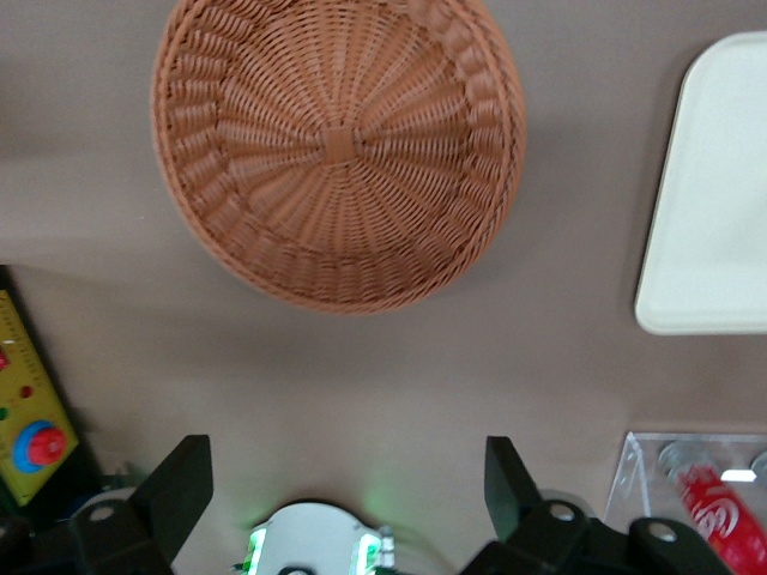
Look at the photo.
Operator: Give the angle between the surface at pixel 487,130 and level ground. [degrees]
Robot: 60°
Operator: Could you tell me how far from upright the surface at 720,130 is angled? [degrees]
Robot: 89°
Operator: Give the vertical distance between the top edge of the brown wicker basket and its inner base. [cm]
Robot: 4.5 cm
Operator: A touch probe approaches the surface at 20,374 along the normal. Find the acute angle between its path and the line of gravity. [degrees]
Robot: 89°
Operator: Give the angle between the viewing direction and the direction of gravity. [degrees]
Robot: 28°
